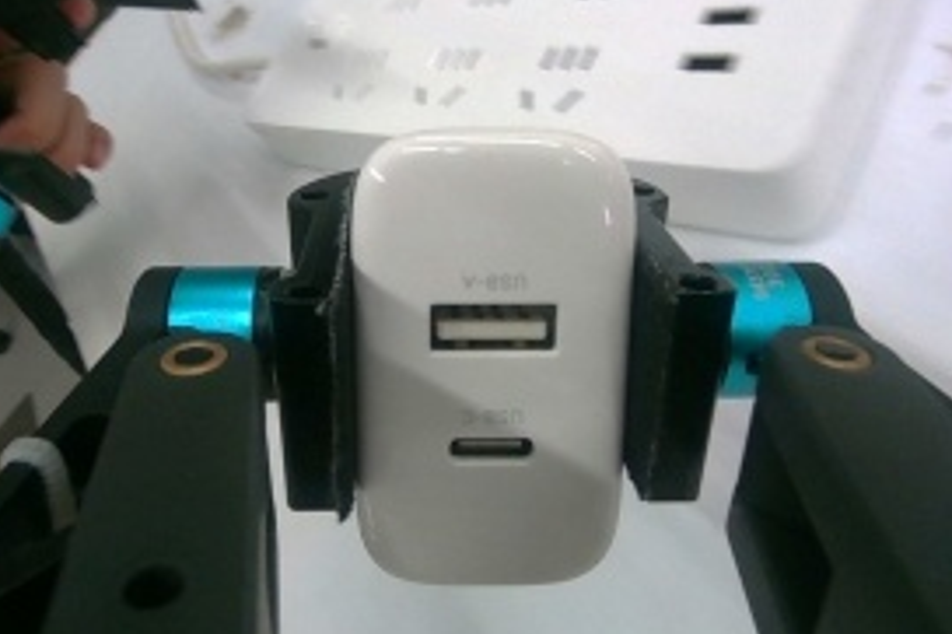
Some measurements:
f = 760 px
If the arm swaps the places of the white charger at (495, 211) and the power strip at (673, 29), which way does the white charger travel in the image, left or right?
[A] left
[B] right
B
If a finger tracing straight across the picture must touch the power strip before the white charger, does it start from the right or left?
[A] left
[B] right
B
Pulled directly away from the camera, would the power strip lead the way ahead of the white charger?
[A] no
[B] yes
B
If depth keying removed only the more distant of the white charger and the power strip, would the power strip disappear from the picture?
[A] no
[B] yes
B
